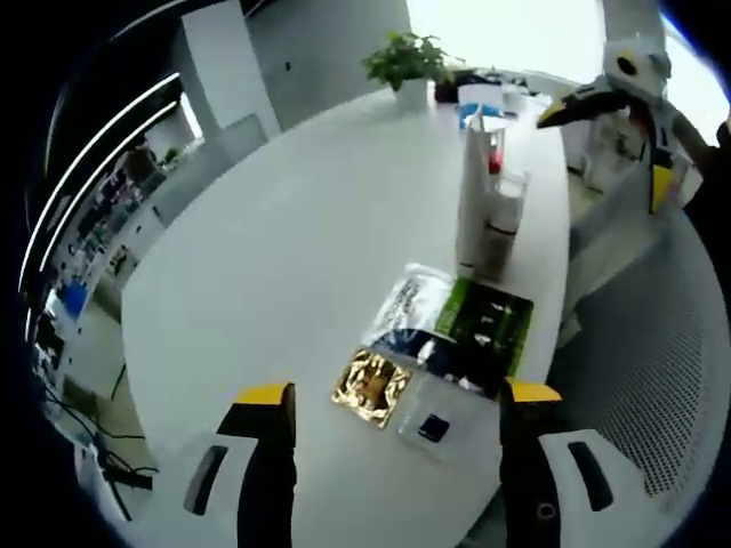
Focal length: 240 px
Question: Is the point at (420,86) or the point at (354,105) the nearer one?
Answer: the point at (420,86)

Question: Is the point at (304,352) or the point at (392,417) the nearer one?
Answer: the point at (392,417)

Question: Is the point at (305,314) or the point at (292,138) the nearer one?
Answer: the point at (305,314)

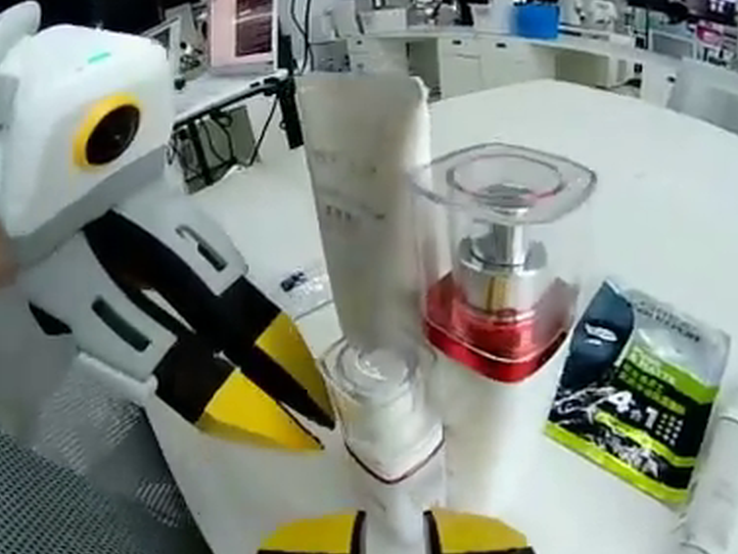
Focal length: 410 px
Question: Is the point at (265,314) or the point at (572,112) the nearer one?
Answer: the point at (265,314)

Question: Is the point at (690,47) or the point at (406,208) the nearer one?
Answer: the point at (406,208)

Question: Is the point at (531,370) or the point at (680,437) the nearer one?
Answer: the point at (531,370)

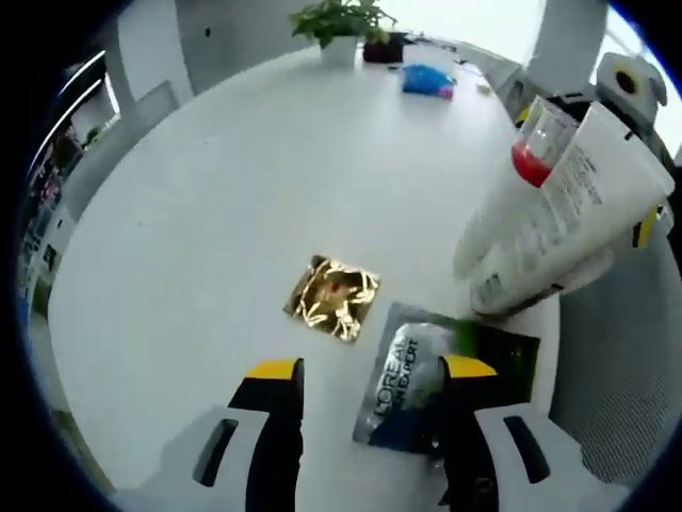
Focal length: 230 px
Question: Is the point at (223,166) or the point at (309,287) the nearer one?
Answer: the point at (309,287)

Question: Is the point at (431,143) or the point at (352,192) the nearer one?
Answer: the point at (352,192)

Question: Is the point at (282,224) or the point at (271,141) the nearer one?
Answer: the point at (282,224)

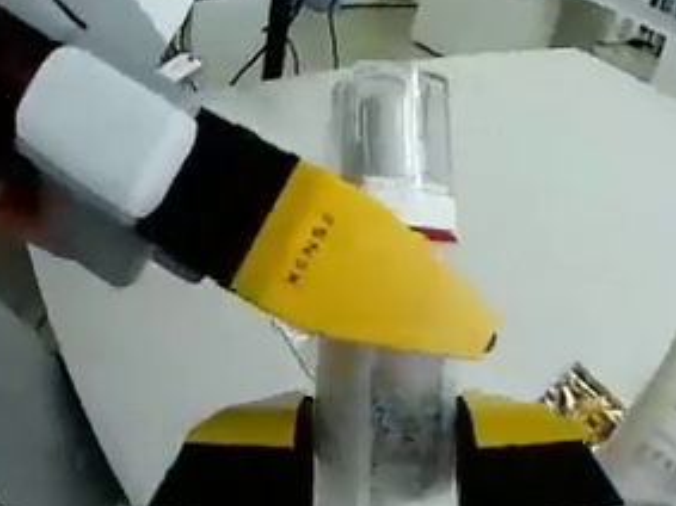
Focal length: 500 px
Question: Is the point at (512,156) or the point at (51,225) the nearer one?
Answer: the point at (51,225)

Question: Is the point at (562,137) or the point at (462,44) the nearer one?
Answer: the point at (562,137)

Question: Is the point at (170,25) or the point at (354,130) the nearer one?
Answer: the point at (354,130)

